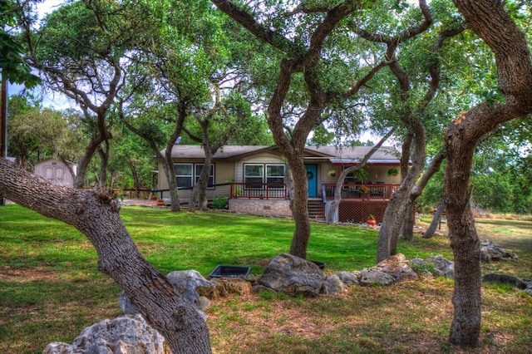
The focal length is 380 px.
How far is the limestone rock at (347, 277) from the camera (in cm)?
649.2
